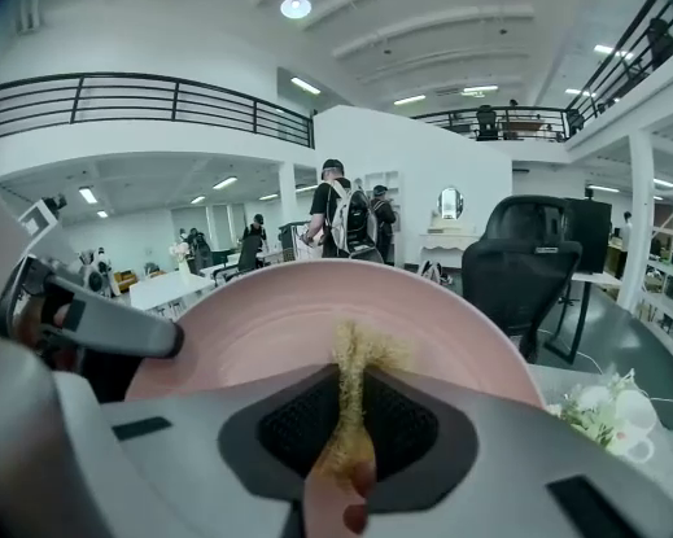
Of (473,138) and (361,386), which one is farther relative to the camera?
(473,138)

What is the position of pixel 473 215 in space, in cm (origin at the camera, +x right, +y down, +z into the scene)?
(221.5, -87.3, 267.6)

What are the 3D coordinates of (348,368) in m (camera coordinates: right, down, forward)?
(0.006, 0.055, 0.100)

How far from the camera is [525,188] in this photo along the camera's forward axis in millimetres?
2924

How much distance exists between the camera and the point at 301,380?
0.083 metres

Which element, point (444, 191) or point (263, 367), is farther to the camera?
point (444, 191)

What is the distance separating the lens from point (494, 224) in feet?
1.675

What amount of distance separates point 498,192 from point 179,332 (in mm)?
3721

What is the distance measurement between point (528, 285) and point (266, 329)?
2.537 feet

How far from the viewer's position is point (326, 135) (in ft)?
11.625

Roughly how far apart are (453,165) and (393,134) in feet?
3.804

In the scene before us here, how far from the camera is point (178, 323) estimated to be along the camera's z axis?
0.354 feet

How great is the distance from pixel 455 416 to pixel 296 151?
14.331ft

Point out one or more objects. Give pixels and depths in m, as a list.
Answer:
- yellowish sponge (353, 377): 0.099 m

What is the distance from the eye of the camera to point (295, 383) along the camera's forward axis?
0.080 metres

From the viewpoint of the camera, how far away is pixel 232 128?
2627mm

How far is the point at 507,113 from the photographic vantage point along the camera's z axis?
8.343ft

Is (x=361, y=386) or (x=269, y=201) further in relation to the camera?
(x=269, y=201)
